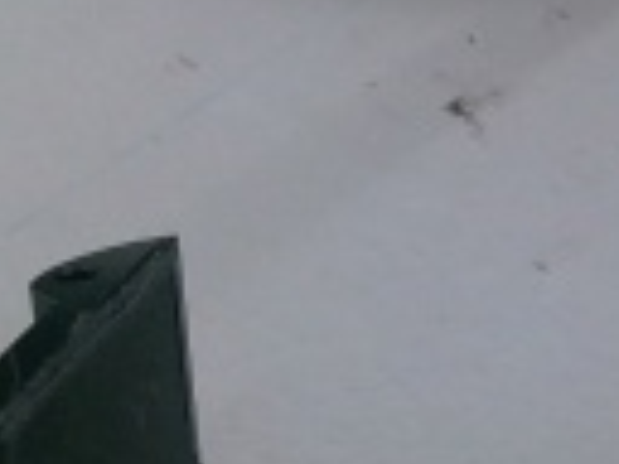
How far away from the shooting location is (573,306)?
0.586 ft

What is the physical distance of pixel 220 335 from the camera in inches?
7.02

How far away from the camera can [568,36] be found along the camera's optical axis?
0.763 feet

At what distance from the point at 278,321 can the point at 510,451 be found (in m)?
0.045

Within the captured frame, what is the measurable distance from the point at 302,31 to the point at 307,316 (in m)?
0.081

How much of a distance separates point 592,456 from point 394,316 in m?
0.042

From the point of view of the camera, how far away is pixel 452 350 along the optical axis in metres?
0.173

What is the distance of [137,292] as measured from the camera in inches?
3.77

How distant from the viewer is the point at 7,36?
0.780 feet

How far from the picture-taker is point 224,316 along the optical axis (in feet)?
0.594

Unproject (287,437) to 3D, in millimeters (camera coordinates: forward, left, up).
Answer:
(164, 3, -32)

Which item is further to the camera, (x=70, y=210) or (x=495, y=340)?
(x=70, y=210)

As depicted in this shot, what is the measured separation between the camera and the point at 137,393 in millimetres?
94

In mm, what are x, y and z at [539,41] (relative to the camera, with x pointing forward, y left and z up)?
(231, -51, 42)

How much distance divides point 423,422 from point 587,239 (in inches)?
2.00

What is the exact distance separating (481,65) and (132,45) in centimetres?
7.4

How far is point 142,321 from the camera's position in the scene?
0.096 meters

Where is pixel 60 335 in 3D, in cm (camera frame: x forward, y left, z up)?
(8.7, 1.9, -0.8)

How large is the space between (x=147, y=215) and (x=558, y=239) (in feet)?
0.247
